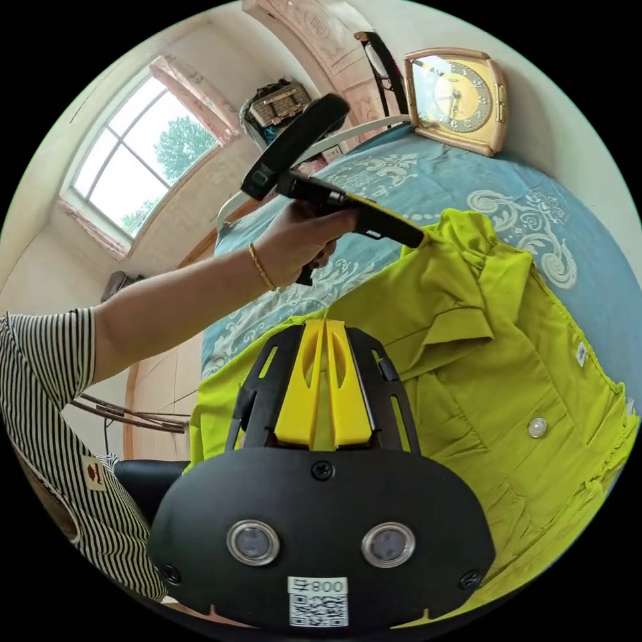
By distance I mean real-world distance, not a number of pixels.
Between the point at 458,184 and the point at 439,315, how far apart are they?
15.94 inches

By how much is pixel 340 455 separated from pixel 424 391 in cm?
18.1

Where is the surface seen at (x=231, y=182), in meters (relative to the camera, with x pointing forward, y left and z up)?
(2.263, 1.468, 2.281)

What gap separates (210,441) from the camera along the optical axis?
0.29 meters

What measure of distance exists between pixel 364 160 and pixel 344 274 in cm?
56.4

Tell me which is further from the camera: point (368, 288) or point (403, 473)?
point (368, 288)

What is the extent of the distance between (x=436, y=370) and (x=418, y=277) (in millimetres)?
119

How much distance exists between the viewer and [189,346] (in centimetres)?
177.1

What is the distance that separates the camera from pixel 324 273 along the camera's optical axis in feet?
1.19

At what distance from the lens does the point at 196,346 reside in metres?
1.71

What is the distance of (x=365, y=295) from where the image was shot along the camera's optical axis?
255 mm

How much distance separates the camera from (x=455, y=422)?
16.2 centimetres

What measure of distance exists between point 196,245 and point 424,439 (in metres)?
4.10

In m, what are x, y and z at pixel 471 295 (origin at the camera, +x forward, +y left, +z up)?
(0.184, -0.180, 0.036)

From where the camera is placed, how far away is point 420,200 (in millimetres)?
339

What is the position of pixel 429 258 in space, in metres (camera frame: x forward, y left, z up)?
(0.216, -0.141, 0.088)

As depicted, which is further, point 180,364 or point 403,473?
point 180,364

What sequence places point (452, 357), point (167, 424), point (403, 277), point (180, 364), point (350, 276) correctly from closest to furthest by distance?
1. point (452, 357)
2. point (403, 277)
3. point (350, 276)
4. point (167, 424)
5. point (180, 364)

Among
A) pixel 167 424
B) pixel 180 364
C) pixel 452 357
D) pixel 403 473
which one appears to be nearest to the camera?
pixel 403 473

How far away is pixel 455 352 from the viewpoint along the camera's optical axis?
0.602ft

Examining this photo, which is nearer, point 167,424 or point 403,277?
point 403,277

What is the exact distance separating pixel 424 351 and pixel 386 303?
0.08 m

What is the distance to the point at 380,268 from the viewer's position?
0.31 meters
